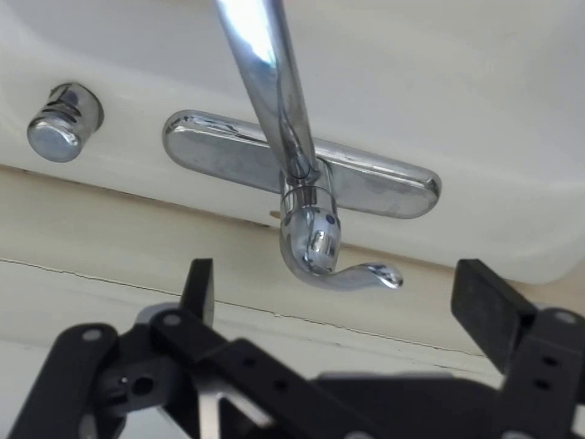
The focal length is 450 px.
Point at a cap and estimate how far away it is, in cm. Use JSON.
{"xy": [65, 125], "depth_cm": 34.0}
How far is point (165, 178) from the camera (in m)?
0.431
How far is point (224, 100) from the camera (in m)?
0.379
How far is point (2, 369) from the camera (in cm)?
34.1
